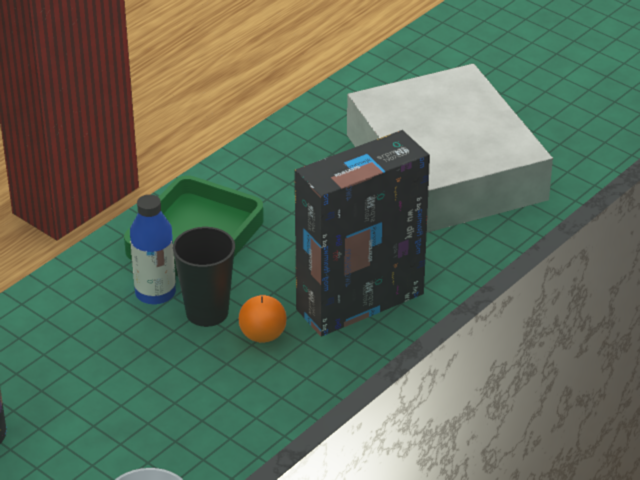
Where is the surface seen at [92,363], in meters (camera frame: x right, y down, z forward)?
(-0.287, 0.156, 2.418)

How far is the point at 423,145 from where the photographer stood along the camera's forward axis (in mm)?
2646

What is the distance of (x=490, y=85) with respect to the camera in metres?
2.756

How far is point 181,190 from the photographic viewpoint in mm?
2672

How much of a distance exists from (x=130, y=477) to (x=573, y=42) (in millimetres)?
1123

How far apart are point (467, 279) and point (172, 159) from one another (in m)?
1.747

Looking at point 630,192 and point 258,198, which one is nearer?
point 630,192

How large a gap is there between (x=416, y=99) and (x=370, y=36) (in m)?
1.859

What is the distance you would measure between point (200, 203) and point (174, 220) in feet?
0.166

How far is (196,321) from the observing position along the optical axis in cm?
246.8

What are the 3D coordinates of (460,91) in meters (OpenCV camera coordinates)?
(0.201, -0.213, 2.745)

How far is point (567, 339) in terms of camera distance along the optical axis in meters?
1.885

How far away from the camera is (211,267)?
7.853ft

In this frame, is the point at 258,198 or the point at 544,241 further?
the point at 258,198

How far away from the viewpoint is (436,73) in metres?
2.780

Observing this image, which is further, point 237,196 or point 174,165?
point 174,165

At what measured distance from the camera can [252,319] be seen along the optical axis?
7.915ft
